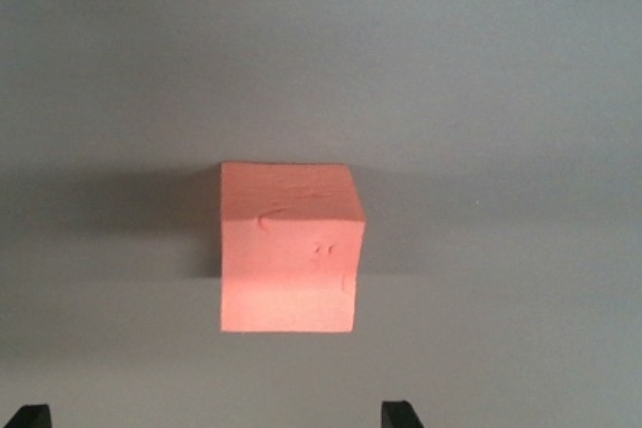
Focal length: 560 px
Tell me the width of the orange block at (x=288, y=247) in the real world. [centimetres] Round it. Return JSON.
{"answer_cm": 6}
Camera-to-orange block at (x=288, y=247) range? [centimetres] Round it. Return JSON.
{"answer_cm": 24}
